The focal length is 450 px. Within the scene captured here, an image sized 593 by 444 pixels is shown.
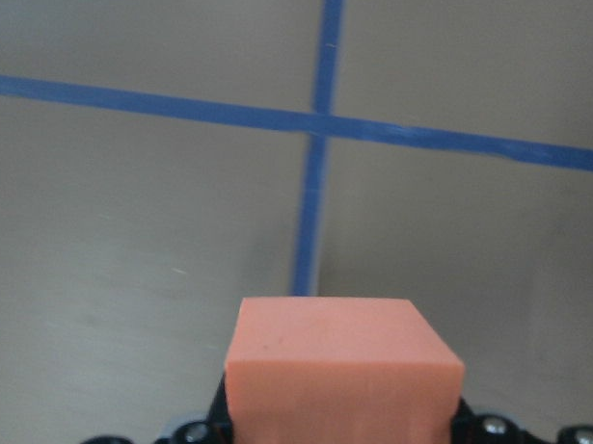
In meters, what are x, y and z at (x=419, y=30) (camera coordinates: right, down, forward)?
(0.058, -0.091, 0.212)

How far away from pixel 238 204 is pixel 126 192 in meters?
0.057

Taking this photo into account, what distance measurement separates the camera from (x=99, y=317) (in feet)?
0.731

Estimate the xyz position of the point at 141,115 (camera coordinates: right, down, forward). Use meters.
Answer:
(-0.077, -0.053, 0.221)

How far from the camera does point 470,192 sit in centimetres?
21.0

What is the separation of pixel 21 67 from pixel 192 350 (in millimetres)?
167

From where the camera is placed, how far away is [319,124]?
215mm

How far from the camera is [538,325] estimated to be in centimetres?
20.8

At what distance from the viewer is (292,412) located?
113 millimetres

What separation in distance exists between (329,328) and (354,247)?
0.088m

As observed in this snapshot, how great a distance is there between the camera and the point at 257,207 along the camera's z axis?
0.217 m

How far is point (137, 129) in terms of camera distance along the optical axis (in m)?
0.222

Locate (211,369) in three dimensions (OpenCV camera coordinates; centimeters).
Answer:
(-4.1, 7.2, 21.9)

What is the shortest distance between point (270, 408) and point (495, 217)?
14.7cm

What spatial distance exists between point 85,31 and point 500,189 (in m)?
0.217

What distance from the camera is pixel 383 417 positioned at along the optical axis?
113mm

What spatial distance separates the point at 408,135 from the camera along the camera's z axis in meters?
0.212

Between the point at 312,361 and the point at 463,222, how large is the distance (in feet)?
0.419
